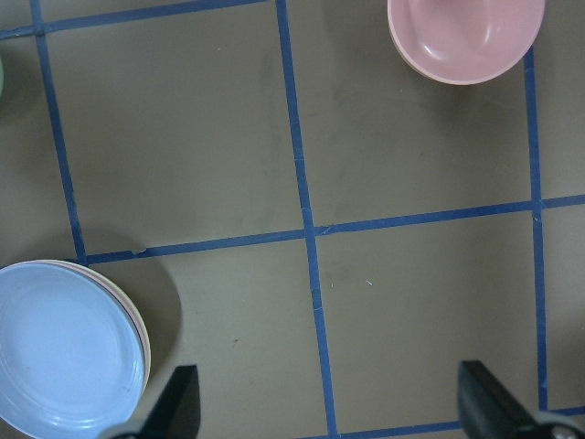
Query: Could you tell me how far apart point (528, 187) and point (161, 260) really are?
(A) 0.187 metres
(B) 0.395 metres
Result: (B) 0.395 metres
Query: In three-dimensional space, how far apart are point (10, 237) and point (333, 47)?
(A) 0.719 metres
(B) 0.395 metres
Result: (B) 0.395 metres
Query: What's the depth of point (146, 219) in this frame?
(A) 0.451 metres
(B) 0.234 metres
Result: (A) 0.451 metres
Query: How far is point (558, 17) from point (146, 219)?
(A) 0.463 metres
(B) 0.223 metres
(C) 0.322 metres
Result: (A) 0.463 metres
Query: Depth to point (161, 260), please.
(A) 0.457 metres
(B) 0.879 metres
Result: (A) 0.457 metres
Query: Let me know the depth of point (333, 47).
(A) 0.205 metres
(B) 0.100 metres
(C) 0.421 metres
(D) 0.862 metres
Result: (C) 0.421 metres
